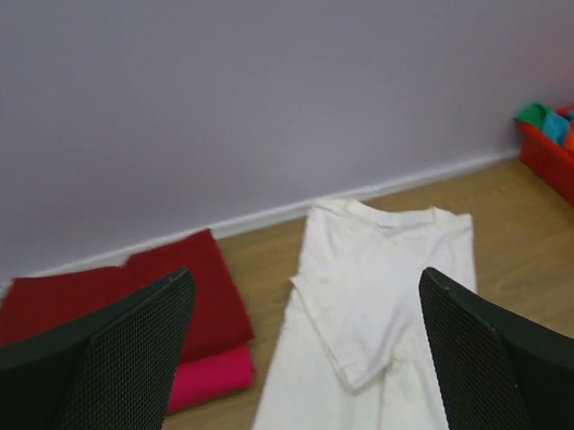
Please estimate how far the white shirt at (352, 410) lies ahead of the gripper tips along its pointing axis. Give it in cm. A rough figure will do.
about 7 cm

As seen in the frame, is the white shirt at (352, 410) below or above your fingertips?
below

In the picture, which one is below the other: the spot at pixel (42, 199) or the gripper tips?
the gripper tips

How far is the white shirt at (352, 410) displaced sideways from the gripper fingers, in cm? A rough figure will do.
right by 4 cm

